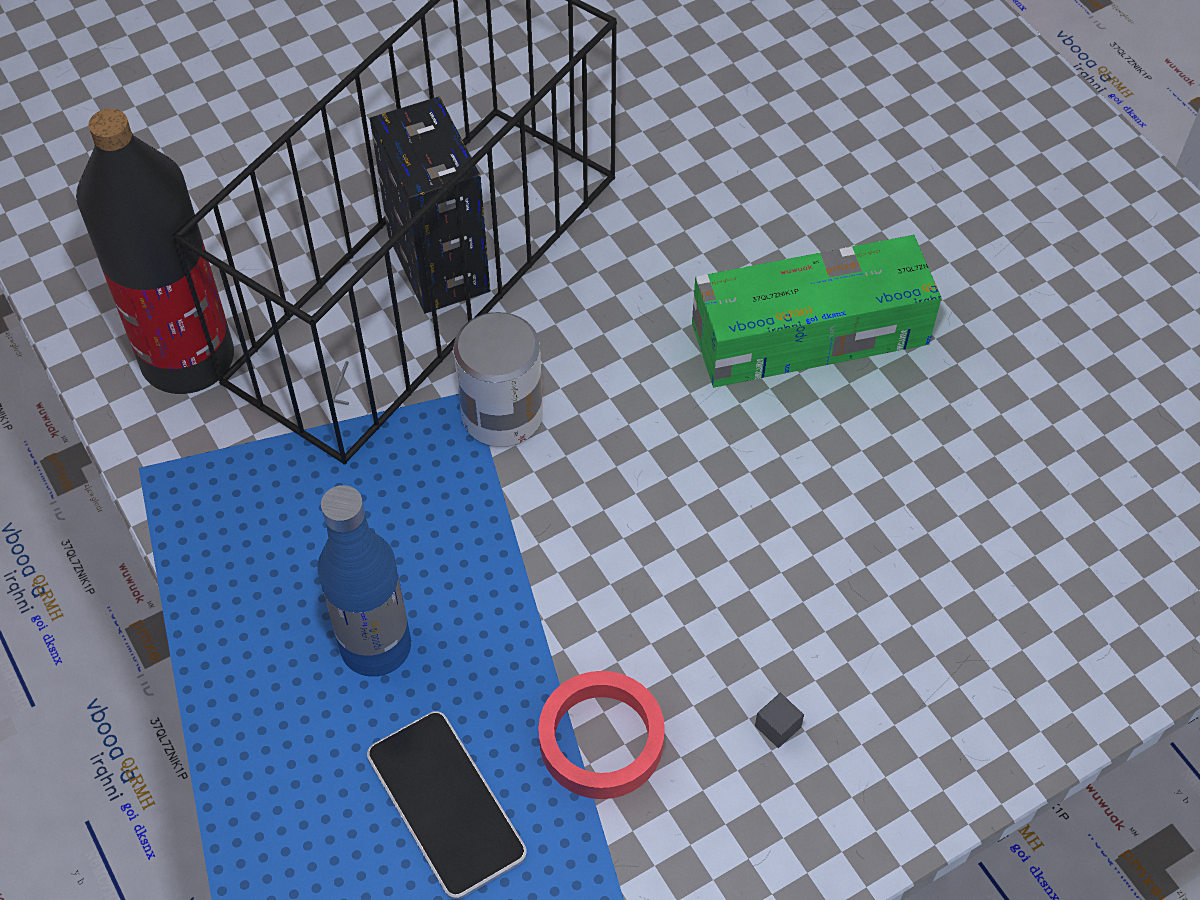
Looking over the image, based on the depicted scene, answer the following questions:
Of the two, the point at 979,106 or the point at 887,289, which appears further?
the point at 979,106

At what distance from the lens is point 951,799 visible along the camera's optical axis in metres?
1.40

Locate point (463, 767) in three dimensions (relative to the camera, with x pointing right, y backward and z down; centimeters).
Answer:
(-10.9, -140.9, 25.4)

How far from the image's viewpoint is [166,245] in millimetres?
1449

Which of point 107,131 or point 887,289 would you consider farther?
point 887,289

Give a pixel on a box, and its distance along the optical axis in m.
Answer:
(814,310), 1.575 m

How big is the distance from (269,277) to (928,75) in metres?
0.71

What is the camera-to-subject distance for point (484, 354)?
1.50 meters

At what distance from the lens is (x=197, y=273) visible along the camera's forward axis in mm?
1506

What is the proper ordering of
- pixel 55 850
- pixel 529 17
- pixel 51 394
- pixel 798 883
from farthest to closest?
pixel 51 394 > pixel 55 850 > pixel 529 17 > pixel 798 883

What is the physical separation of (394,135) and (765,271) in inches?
13.94

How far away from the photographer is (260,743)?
4.688ft

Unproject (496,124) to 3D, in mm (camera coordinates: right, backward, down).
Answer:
(-105, -1793, -331)

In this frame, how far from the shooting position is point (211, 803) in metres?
1.40

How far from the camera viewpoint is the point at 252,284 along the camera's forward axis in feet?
4.63

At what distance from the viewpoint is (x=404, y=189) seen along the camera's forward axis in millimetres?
1527

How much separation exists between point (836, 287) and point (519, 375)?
30.8cm

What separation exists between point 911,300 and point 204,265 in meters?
0.62
